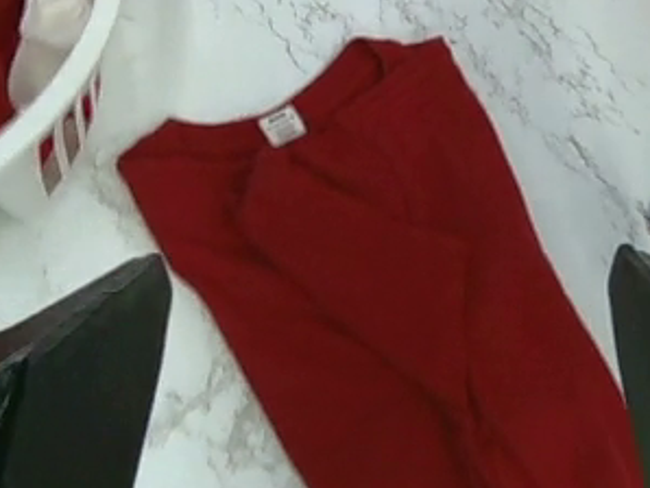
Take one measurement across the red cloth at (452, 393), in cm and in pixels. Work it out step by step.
Actual size ≈ 19.4 cm
Opposite edges: (302, 472), (581, 327)
Apparent size = √((581 − 302)² + (472 − 327)²) = 314 px
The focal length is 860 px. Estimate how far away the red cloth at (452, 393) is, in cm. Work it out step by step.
Depth = focal length × actual size ÷ apparent size = 860 × 19.4 ÷ 314 = 53.1 cm
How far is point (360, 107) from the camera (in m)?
0.566
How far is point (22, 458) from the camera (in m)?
0.092
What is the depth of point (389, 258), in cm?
52.7
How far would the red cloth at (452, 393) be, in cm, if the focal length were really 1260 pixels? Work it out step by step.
Depth = focal length × actual size ÷ apparent size = 1260 × 19.4 ÷ 314 = 77.8 cm
